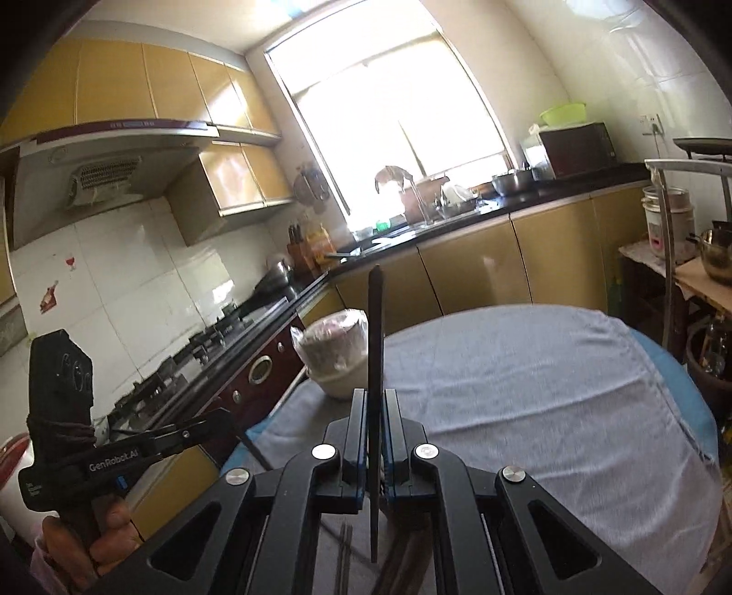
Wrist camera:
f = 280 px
Input: closest to cam between the stove and the surface at (578, 232)? Use a full sentence. If it isn't there, say 'n/a'.
Output: Checking the stove against the surface at (578, 232), the one with less depth is the stove.
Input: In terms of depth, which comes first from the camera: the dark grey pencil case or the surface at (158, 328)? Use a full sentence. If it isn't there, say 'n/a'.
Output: n/a
